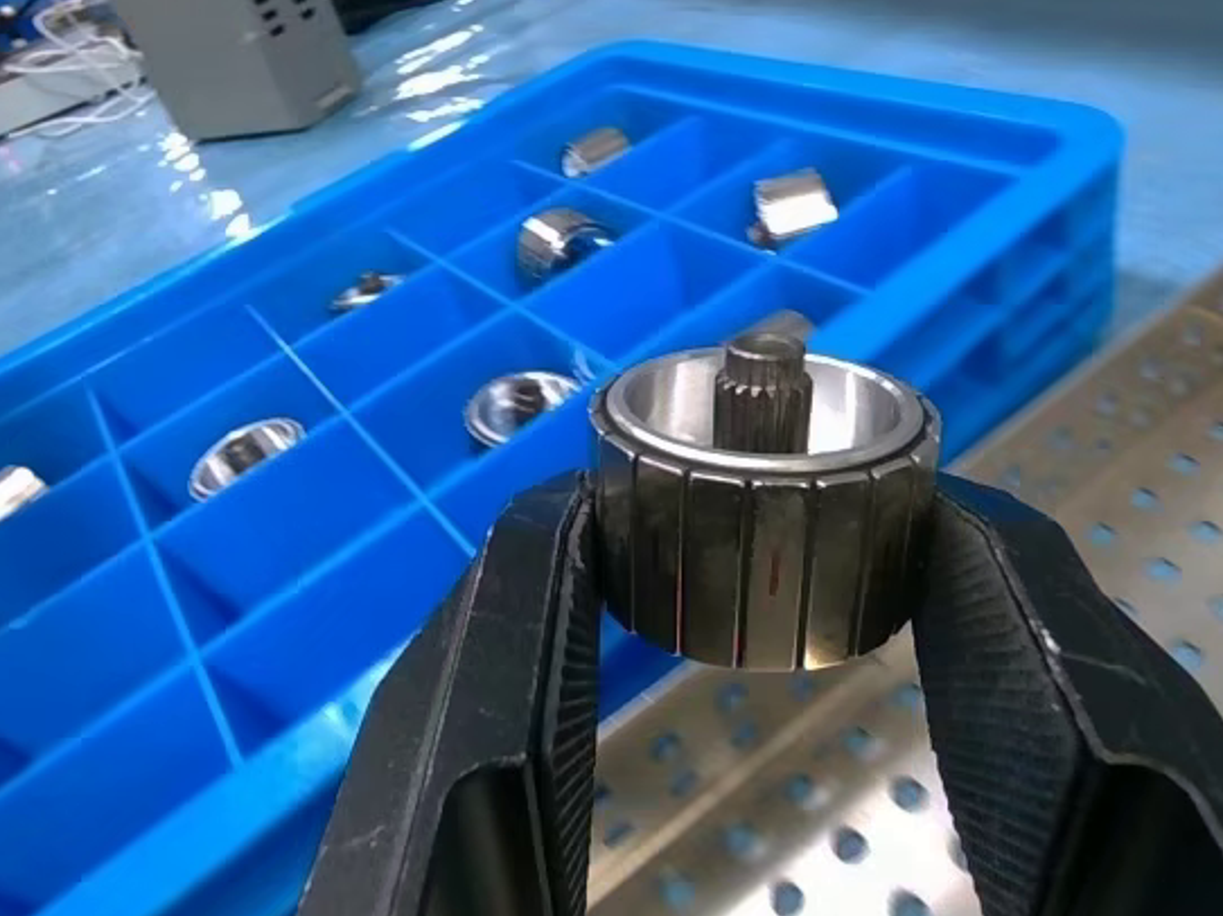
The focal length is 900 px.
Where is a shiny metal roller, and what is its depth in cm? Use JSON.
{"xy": [766, 468], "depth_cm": 7.8}
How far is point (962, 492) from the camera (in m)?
0.087
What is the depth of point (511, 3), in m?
0.707
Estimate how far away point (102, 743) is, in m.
0.176
